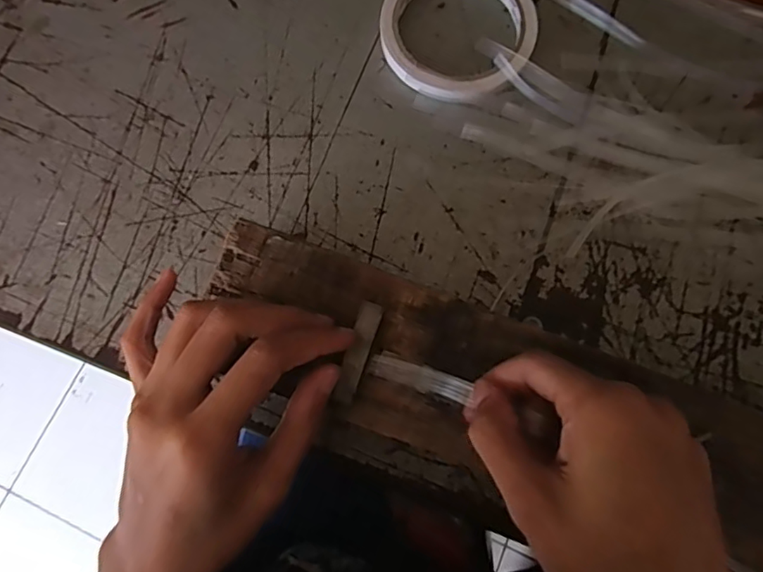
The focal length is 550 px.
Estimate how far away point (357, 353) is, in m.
0.242
